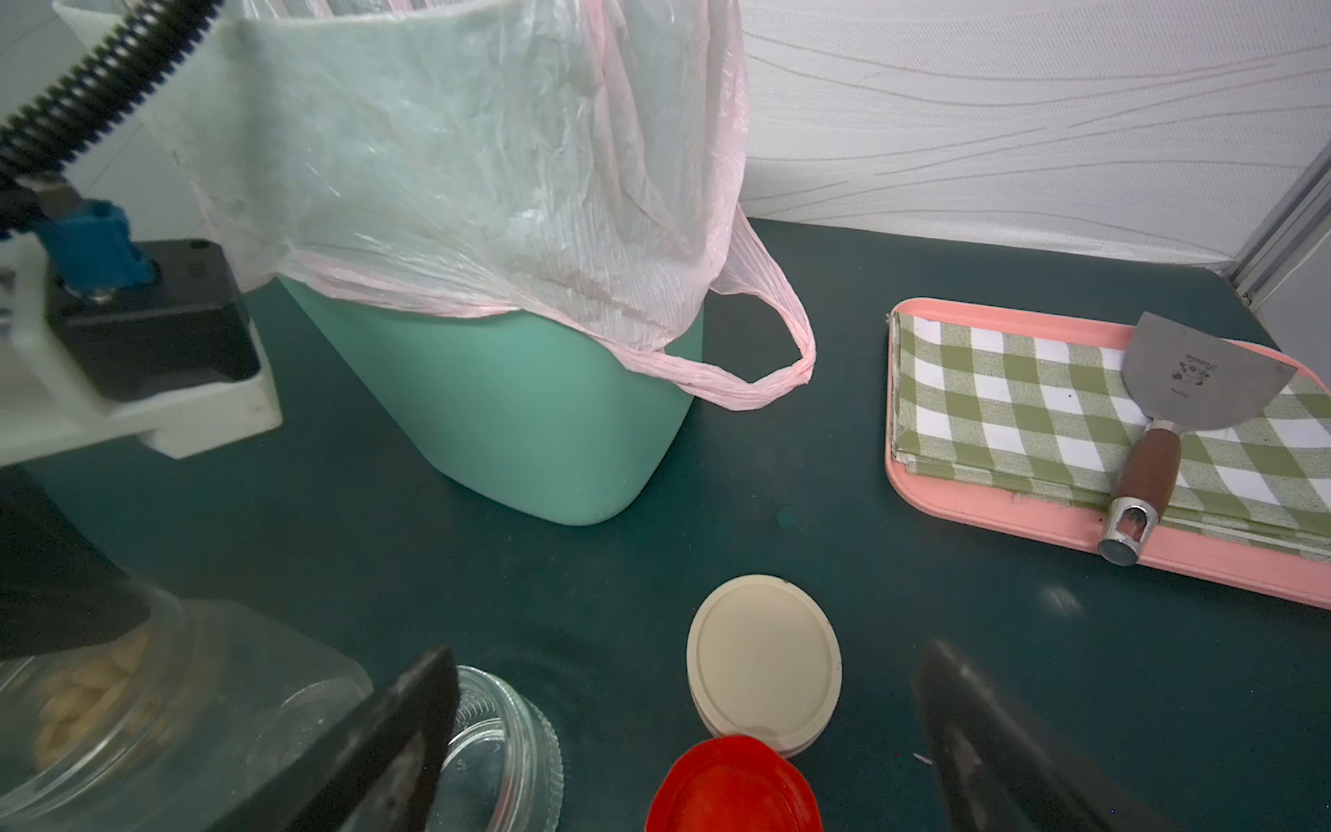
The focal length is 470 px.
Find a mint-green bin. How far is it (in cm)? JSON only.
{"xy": [515, 403], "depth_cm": 22.6}
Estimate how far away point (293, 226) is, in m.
0.152
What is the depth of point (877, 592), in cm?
28.1
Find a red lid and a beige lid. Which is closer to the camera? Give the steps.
Red lid: pixel (732, 787), depth ≈ 20.7 cm
Beige lid: pixel (764, 654), depth ≈ 24.6 cm
Depths: 20.7 < 24.6
Closer to the camera: red lid
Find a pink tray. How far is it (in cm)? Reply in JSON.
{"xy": [972, 504], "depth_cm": 31.1}
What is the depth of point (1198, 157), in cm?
44.8
